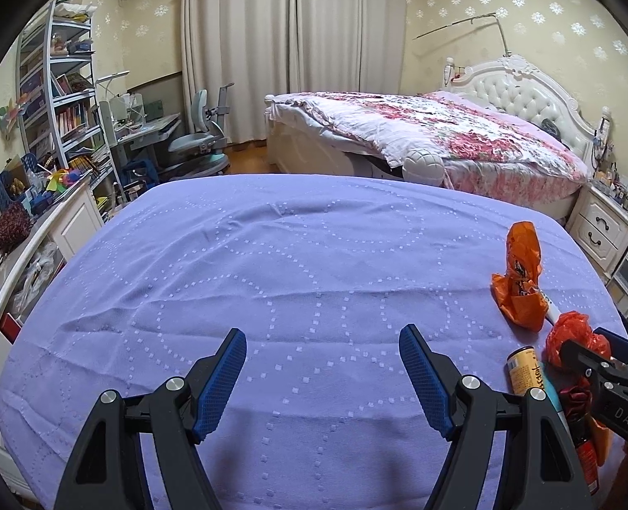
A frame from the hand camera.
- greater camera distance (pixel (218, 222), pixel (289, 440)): pixel (218, 222)
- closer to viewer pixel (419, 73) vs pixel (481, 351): pixel (481, 351)
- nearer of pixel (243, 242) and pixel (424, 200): pixel (243, 242)
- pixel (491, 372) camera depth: 133 millimetres
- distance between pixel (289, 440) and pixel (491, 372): 142 millimetres
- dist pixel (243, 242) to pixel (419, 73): 3502 millimetres
